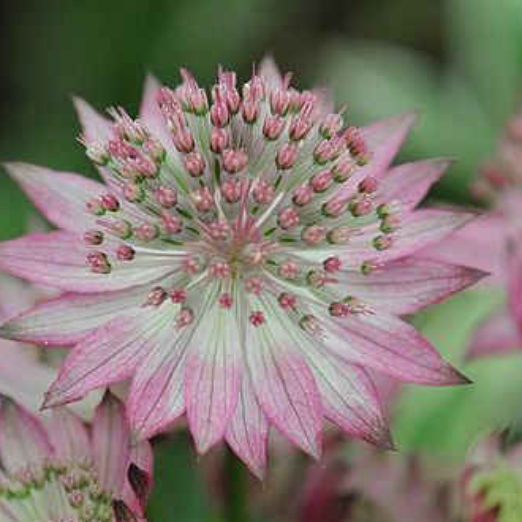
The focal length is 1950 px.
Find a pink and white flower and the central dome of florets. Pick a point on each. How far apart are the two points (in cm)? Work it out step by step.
Pink and white flower: pixel (236, 266), depth ~ 12.1 cm
Central dome of florets: pixel (239, 201), depth ~ 11.8 cm
Offset across the image ~ 0.4 cm
Depth offset = 12.1 - 11.8 = 0.3 cm
Distance = sqrt(offset across the image**2 + depth offset**2) = sqrt(0.4**2 + 0.3**2) = 0.5 cm
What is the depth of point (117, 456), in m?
0.111
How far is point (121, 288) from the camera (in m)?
0.117
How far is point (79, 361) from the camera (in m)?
0.109
